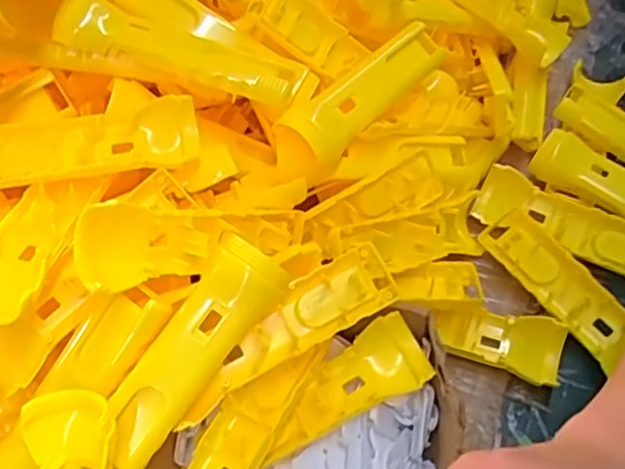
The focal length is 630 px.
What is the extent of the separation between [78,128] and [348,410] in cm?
25.3

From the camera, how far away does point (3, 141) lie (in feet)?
1.314

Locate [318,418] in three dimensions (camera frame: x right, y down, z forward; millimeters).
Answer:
(4, 119, 408)

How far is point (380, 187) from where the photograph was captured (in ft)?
1.563

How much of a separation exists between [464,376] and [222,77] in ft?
0.909

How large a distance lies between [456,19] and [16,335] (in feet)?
1.440

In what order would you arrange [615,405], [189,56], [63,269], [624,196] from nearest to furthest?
[615,405], [63,269], [189,56], [624,196]

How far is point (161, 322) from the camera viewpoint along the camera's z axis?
37.2 cm

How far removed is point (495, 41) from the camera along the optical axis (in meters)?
0.598

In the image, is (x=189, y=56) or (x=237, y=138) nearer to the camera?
(x=189, y=56)

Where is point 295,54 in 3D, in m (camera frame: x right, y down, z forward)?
(-0.014, -0.138, 0.484)

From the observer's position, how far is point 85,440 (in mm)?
348

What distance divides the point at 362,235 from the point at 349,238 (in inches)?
0.40

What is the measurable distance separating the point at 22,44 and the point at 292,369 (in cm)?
28.0

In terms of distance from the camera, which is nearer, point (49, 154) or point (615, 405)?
point (615, 405)

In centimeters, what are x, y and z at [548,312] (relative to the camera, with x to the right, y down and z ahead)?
(18.4, 6.1, 49.7)

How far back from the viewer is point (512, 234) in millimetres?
512

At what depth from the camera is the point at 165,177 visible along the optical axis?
40.7 cm

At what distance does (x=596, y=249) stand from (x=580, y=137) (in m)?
0.108

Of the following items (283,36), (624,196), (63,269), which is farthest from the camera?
(624,196)

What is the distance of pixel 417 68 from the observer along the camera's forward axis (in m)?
0.512

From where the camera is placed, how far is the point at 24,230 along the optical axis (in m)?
0.390

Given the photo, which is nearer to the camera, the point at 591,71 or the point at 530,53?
the point at 530,53
